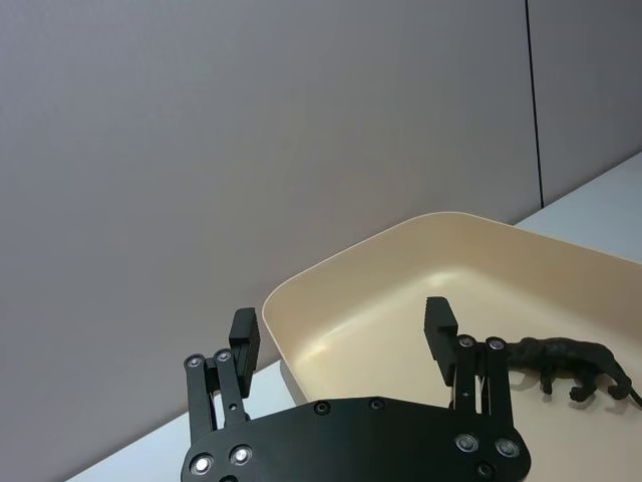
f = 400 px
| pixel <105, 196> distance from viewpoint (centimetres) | 31.0 |
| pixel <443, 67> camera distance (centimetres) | 42.0 |
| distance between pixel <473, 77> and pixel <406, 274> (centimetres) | 23.4 |
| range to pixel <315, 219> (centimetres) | 39.9 |
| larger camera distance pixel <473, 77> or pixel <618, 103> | pixel <618, 103> |
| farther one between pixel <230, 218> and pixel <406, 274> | pixel <406, 274> |
